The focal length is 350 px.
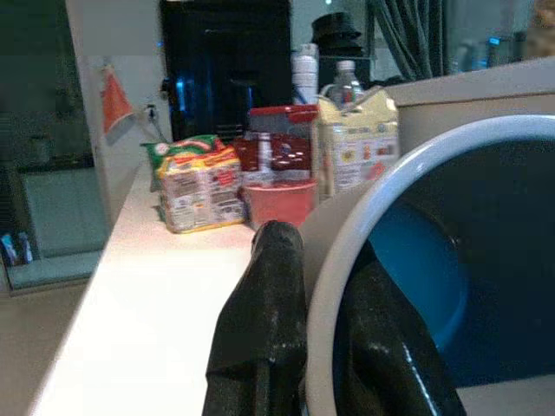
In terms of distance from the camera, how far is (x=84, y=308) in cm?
38.5

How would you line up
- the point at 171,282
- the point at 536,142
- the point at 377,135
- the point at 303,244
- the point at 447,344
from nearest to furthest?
the point at 536,142 → the point at 303,244 → the point at 447,344 → the point at 171,282 → the point at 377,135

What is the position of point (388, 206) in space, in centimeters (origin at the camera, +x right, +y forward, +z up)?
(1.9, 6.3, 0.0)

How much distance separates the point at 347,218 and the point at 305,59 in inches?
32.58

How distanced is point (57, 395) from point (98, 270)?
251 mm

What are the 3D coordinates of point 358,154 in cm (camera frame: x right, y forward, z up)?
(13.7, 61.5, 9.0)

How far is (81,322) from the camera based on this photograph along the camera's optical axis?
35.6cm

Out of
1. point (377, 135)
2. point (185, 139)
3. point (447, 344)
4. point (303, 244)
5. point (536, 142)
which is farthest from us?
point (185, 139)

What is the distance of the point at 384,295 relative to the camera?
0.06 metres

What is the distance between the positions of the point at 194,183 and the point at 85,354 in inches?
13.95

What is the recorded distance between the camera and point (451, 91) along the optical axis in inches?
21.03

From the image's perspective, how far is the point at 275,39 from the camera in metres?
0.78

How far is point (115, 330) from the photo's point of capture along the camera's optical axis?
1.105ft

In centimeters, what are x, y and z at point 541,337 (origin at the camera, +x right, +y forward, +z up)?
(8.1, 10.8, -4.1)

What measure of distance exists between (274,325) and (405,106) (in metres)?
0.67

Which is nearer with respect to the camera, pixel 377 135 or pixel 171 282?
pixel 171 282

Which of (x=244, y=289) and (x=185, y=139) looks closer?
(x=244, y=289)

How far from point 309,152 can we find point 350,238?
619mm

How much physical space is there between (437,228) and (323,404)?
0.300 feet

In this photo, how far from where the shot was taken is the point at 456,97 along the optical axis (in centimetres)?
53.1

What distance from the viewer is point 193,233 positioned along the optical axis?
63.0 cm

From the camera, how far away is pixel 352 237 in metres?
0.06

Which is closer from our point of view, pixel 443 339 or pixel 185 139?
pixel 443 339
